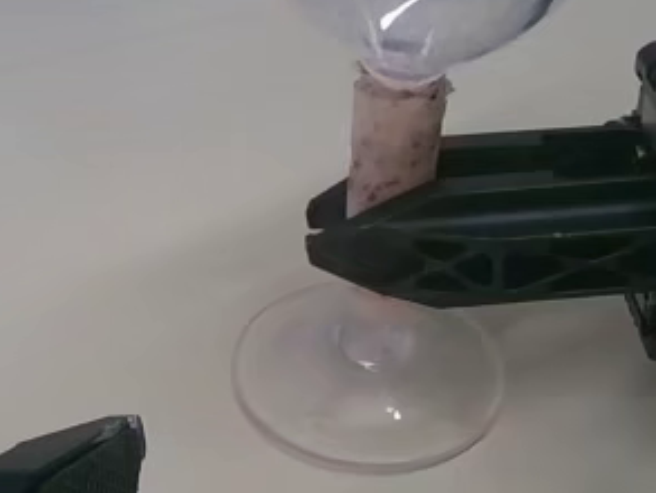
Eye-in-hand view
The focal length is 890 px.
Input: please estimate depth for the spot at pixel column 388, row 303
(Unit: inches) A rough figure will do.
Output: Roughly 9 in.
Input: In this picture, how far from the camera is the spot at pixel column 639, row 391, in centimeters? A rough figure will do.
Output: Roughly 21 cm.
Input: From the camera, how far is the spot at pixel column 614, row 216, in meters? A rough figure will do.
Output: Roughly 0.17 m.
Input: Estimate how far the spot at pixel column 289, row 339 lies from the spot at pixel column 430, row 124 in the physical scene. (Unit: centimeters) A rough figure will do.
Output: Roughly 8 cm.
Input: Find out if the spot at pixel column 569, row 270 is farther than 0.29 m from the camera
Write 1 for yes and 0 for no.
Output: 0
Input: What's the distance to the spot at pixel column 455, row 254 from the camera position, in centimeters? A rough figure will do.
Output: Roughly 17 cm.
